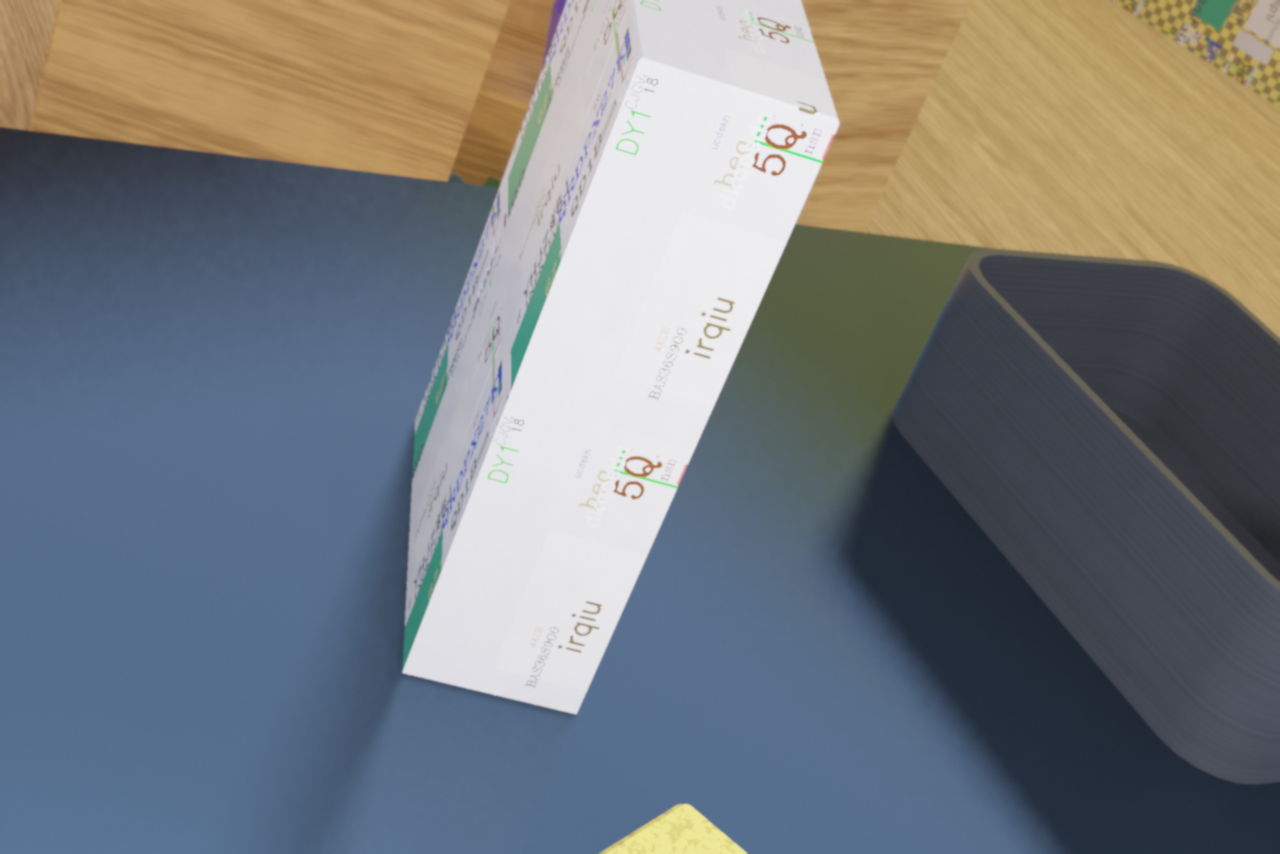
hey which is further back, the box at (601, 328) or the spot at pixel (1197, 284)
the spot at pixel (1197, 284)
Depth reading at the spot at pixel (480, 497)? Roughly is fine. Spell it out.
sixty-five centimetres
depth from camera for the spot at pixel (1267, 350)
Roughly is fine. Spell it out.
ninety-six centimetres
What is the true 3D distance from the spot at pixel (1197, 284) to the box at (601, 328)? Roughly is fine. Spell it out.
forty-five centimetres
